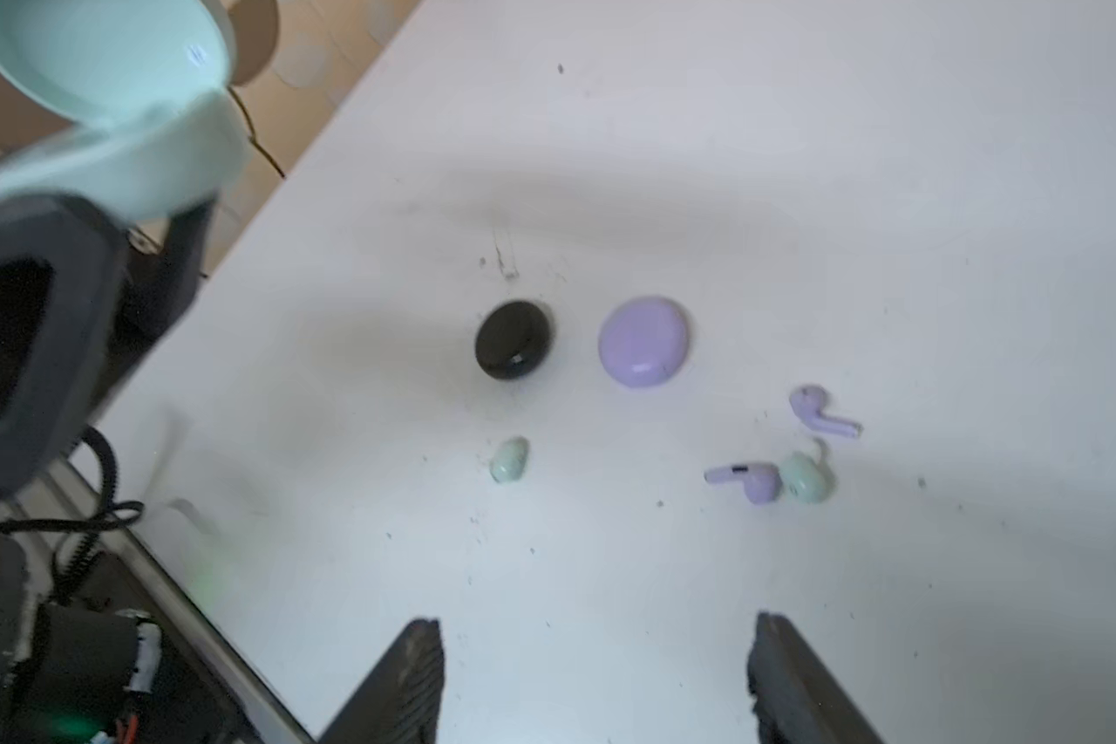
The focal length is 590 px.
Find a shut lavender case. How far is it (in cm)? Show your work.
Pixel: (643, 342)
Endpoints: (598, 342), (690, 342)
Size in pixels = 690 - 598 = 92 px
True size: about 5.0 cm
Depth = focal length * true size / size in pixels = 590 * 5.0 / 92 = 32.1 cm
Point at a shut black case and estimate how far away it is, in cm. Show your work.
Pixel: (512, 337)
Endpoints: (483, 370), (543, 309)
Size in pixels = sqrt((543 - 483)^2 + (370 - 309)^2) = 86 px
True size: about 5.0 cm
Depth = focal length * true size / size in pixels = 590 * 5.0 / 86 = 34.3 cm
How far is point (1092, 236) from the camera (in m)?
0.273
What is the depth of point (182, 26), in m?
0.145
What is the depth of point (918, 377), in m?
0.271
